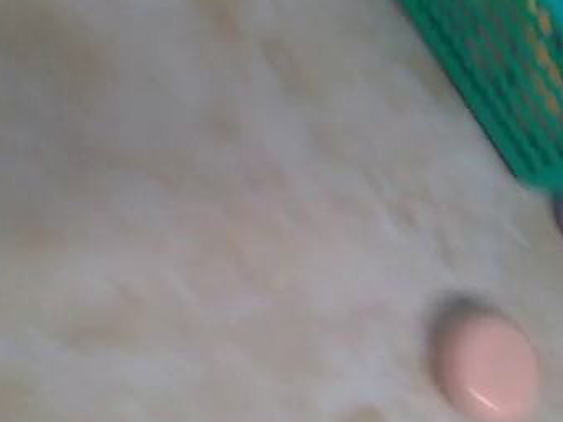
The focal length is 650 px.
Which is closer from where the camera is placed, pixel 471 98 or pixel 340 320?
pixel 340 320

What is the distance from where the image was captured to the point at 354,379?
0.283 m

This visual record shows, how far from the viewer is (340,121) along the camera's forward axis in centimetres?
32.4

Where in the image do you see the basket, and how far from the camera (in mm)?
(487, 43), 312 mm

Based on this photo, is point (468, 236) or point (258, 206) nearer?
point (258, 206)

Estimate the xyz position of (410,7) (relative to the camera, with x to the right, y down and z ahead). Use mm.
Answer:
(71, -112, 352)

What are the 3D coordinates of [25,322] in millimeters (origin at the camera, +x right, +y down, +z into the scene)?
(-94, 41, 242)

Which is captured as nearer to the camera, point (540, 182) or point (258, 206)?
point (258, 206)

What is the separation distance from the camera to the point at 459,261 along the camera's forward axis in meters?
0.324

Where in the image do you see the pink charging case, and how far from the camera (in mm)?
(487, 360), 296 mm

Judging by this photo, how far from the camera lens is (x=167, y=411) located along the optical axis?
25.1 centimetres

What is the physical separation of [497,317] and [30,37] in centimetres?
24.6

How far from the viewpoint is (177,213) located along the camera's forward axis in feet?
0.909

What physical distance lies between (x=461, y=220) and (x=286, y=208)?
0.319ft

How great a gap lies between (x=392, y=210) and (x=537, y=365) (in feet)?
0.327

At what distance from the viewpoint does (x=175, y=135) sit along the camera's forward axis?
28.8 centimetres

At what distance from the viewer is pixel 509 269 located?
334 millimetres

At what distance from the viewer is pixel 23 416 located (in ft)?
0.763

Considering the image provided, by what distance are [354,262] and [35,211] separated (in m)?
0.140
